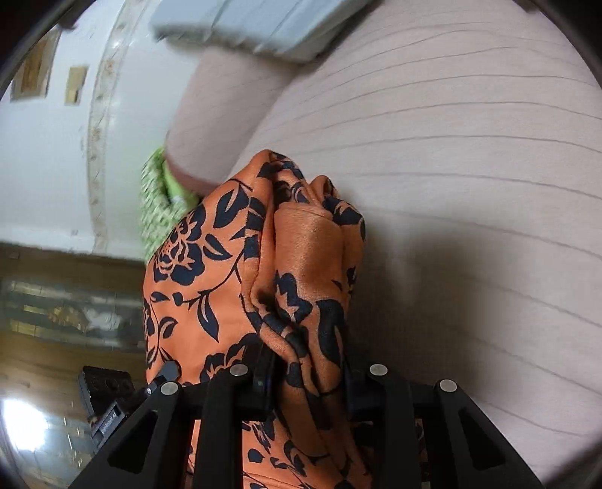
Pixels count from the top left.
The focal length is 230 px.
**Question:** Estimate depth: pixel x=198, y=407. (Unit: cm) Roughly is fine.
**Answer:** 7 centimeters

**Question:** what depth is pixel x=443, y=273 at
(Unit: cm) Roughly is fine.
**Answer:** 14 centimeters

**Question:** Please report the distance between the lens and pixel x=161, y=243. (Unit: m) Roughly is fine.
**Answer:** 0.71 meters

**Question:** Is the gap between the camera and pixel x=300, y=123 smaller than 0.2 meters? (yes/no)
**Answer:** No

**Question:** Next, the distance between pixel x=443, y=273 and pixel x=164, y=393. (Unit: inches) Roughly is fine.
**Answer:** 7 inches

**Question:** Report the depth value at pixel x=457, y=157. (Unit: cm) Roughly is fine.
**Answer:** 13 centimeters

